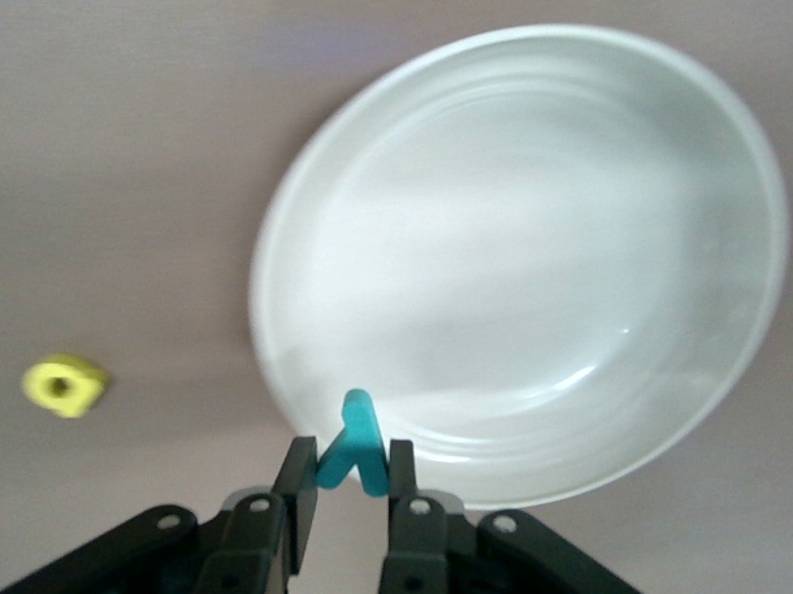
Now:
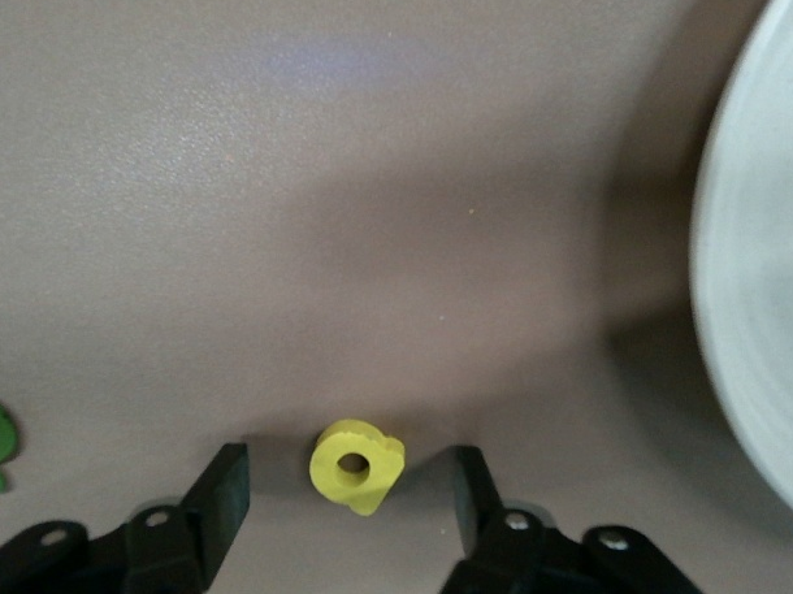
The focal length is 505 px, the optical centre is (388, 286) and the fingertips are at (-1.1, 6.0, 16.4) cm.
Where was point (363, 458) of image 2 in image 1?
[67, 381]
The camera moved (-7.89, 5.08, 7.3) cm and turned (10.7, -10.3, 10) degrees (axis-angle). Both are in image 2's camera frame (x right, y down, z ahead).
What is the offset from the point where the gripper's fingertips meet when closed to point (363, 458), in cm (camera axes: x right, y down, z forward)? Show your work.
Same point in image 1: (67, 381)
Lens distortion: small
Corrected for the turn = (67, 381) rotated by (-10.7, 10.3, -10) degrees = (195, 516)
Shift in x = 195 − 363 = -168 px
Pixels from centre = 195 − 388 = -193 px
Depth = (focal length × move right − pixels from centre × move ahead) / shift = (505 × (-7.89) − (-193) × 7.3) / (-168) = (-3984.45 − (-1408.9)) / (-168) = -2575.55 / (-168) = 15.3 cm
Right of the camera = (x − centre x) × depth / focal length = (363 − 388) × 15.3 / 505 = -0.8 cm
Down from the camera = (y − centre y) × depth / focal length = (458 − 286) × 15.3 / 505 = 5.2 cm
Offset = (right, down, depth) − fingertips = (-0.8, 5.2, 15.3) − (-1.1, 6.0, 16.4) = (0.3, -0.8, -1.1) cm
Would the fingertips close on that exact spot? yes
